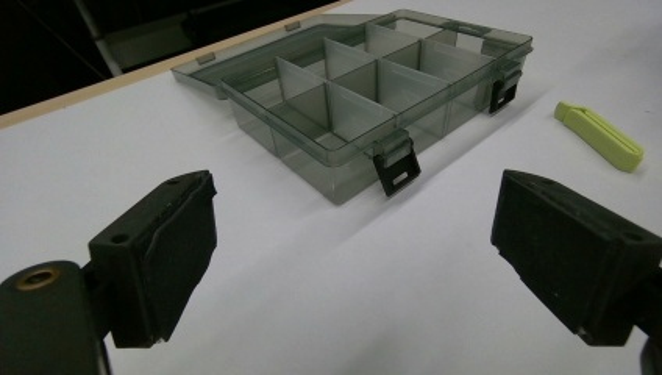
(1) 0.04 m wide hole, the thin lime-green plastic clip located at (612, 144) pass or not
Solution: yes
(2) Give an estimate of the overall length of the thin lime-green plastic clip located at (612, 144). Reply in plain English.
Solution: Around 0.063 m long.
(3) please estimate depth for the thin lime-green plastic clip located at (612, 144)
Reply in plain English.
Solution: Approximately 0.201 m.
